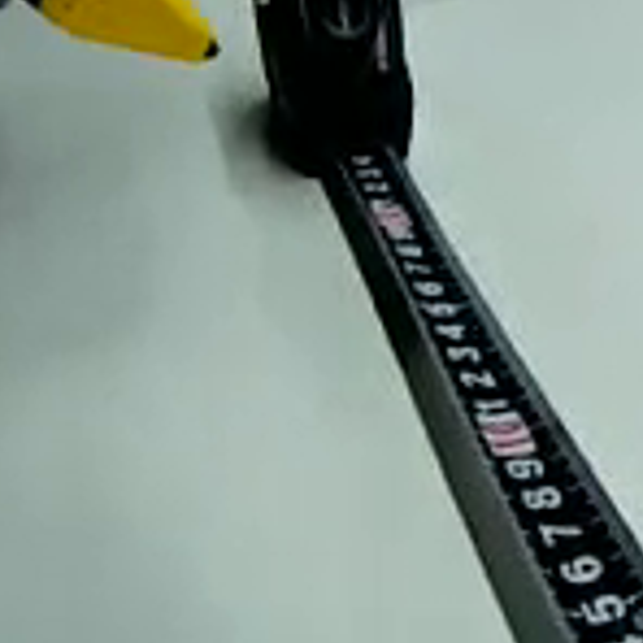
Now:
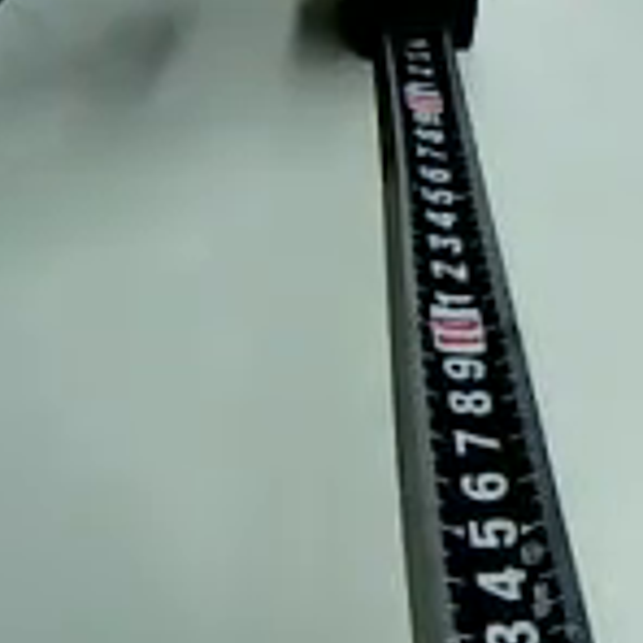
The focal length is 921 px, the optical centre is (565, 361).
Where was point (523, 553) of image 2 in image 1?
[636, 621]
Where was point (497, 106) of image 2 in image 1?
[452, 213]
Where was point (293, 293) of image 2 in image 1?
[314, 410]
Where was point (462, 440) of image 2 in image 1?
[548, 533]
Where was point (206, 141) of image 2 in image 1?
[170, 268]
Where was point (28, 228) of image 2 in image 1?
[6, 372]
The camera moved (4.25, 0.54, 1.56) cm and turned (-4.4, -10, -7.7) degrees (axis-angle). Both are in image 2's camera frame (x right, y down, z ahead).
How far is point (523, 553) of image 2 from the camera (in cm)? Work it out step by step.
Match in image 1: (636, 621)
Lens distortion: too large to triangulate
Estimated depth ≈ 14.9 cm
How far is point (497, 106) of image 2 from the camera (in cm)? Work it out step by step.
Match in image 1: (452, 213)
Lens distortion: too large to triangulate
Estimated depth ≈ 27.3 cm
